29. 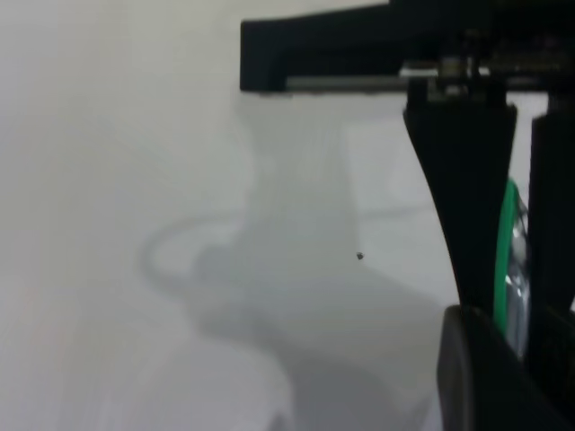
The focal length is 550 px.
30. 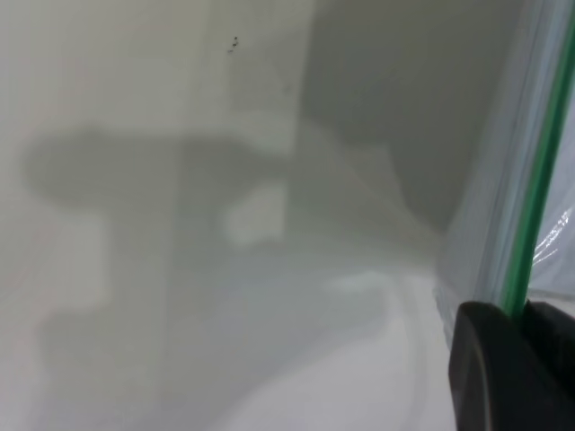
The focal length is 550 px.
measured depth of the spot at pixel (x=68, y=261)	24 centimeters
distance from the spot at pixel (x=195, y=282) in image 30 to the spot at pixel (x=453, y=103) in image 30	15 centimeters
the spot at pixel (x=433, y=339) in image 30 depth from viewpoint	29 centimeters
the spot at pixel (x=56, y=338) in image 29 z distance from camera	30 centimeters
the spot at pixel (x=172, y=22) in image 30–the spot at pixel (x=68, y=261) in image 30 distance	11 centimeters
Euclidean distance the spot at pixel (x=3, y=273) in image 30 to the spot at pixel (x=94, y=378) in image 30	6 centimeters
